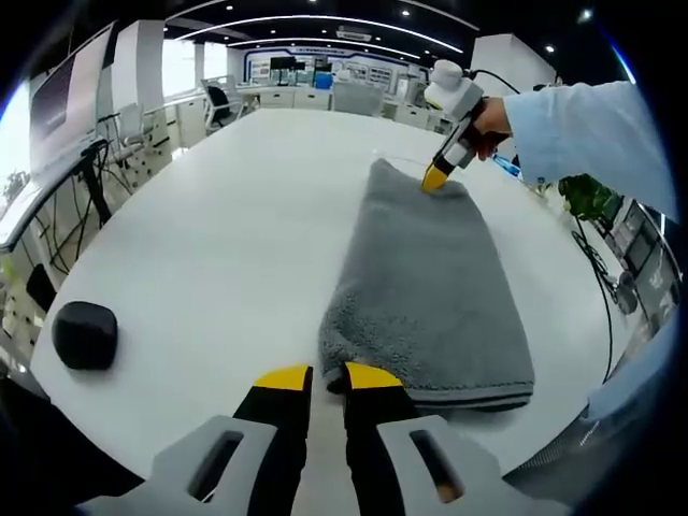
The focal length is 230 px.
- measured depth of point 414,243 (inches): 9.0
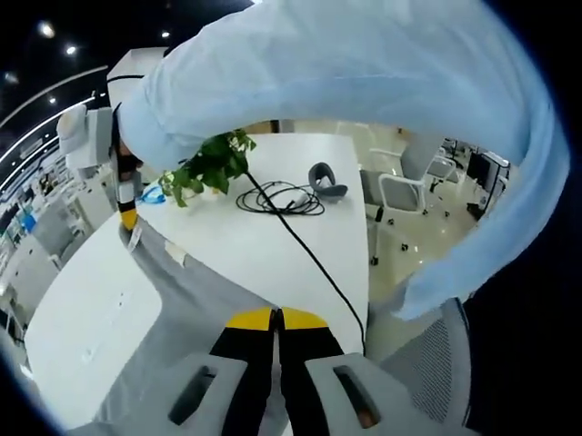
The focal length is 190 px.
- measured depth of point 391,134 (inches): 165.9
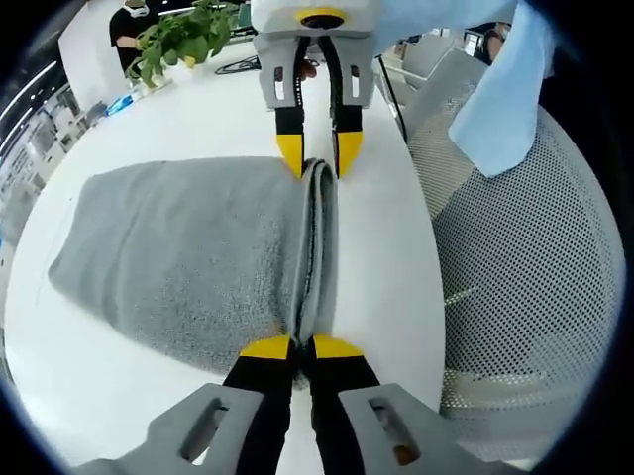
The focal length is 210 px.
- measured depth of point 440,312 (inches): 5.2
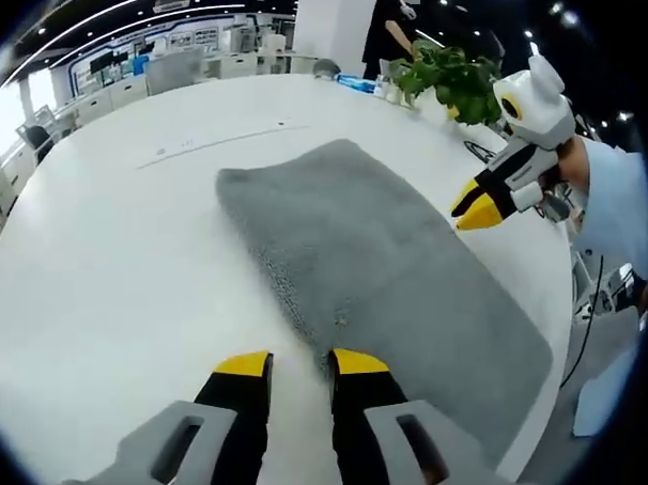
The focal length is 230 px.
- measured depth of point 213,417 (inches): 1.9
